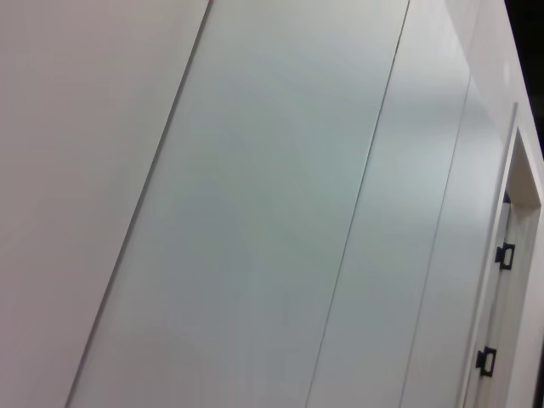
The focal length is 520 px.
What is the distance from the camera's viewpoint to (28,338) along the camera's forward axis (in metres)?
0.367

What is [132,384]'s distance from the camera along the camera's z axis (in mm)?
442

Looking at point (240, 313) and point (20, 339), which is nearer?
point (20, 339)

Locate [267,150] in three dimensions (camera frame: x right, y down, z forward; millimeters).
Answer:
(1, -61, 567)

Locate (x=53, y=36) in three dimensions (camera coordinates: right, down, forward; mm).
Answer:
(-149, -118, 365)

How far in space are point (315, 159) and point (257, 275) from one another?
174 millimetres

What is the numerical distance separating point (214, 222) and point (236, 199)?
38mm

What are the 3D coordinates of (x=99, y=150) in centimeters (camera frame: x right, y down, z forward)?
(-12.9, -4.3, 40.1)

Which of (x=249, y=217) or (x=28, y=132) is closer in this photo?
(x=28, y=132)

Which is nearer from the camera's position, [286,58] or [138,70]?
[138,70]

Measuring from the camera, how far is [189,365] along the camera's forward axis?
496mm

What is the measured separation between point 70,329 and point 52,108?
16.4cm

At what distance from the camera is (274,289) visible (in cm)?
59.9

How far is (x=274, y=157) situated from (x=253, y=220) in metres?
0.076

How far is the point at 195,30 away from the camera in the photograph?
0.472 m

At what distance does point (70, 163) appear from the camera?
0.383m

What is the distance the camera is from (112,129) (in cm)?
40.9

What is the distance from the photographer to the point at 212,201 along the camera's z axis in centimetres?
50.1

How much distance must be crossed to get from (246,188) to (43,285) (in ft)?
0.754

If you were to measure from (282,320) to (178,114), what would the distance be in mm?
286

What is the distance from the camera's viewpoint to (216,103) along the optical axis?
49.7 centimetres
